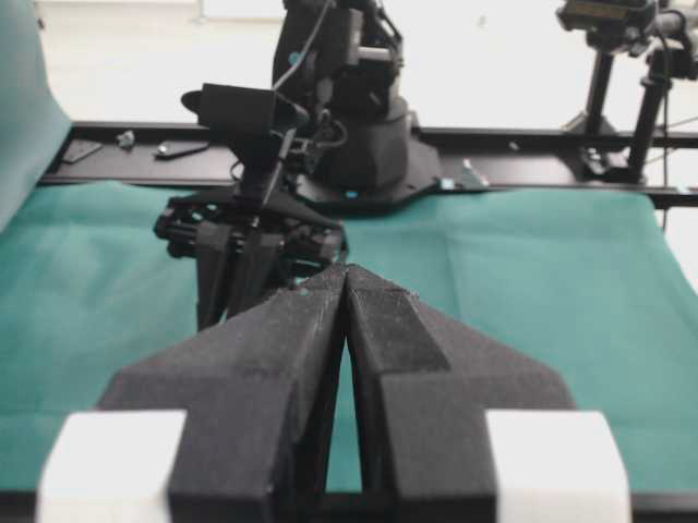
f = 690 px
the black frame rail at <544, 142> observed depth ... 79.9 cm
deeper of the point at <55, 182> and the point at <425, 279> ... the point at <55, 182>
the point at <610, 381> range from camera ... 49.3 cm
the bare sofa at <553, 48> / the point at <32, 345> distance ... not found
